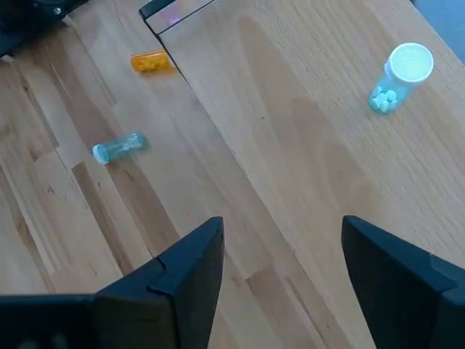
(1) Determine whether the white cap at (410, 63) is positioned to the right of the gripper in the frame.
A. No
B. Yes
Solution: B. Yes
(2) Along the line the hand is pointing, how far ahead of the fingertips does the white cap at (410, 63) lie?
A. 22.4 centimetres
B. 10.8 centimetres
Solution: B. 10.8 centimetres
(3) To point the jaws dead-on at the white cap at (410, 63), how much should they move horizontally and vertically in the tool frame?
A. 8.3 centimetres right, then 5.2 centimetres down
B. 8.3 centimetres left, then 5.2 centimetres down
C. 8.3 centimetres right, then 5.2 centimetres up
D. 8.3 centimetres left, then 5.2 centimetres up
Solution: C. 8.3 centimetres right, then 5.2 centimetres up
